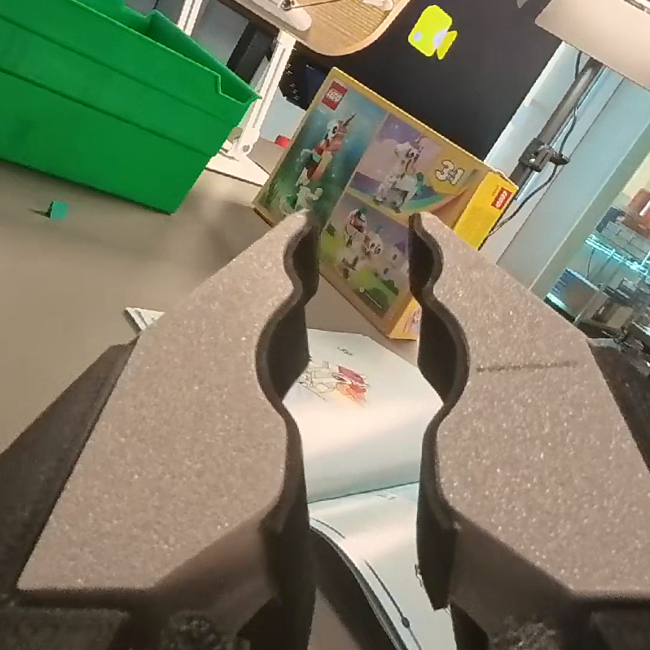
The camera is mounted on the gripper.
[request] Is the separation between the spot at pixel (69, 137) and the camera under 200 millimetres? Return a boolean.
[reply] false
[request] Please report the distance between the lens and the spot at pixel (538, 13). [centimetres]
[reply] 79.3 centimetres
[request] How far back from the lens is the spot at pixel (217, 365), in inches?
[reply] 3.7 inches
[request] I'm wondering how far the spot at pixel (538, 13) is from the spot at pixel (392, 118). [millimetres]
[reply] 444 millimetres
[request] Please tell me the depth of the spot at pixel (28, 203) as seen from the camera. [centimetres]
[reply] 35.9 centimetres
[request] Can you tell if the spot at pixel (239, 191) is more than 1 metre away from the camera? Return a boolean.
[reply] false
